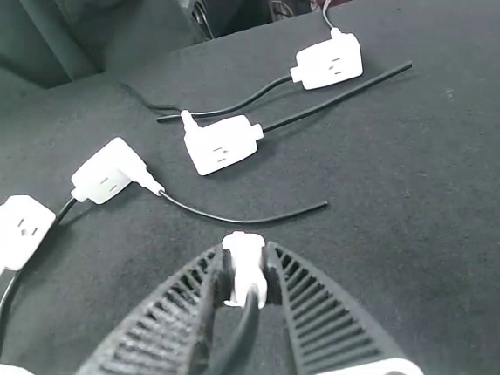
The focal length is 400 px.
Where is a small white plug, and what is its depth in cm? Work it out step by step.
Position in the image: (115, 166)
Edge pixels: (93, 201), (142, 161)
Size in the image = √((142 - 93)² + (201 - 161)²) = 63 px
Physical size ≈ 5.0 cm
Distance = focal length × physical size / size in the image = 400 × 5.0 / 63 = 31.7 cm
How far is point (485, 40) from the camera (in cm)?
30.7
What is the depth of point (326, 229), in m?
0.25
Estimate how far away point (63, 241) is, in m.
0.30
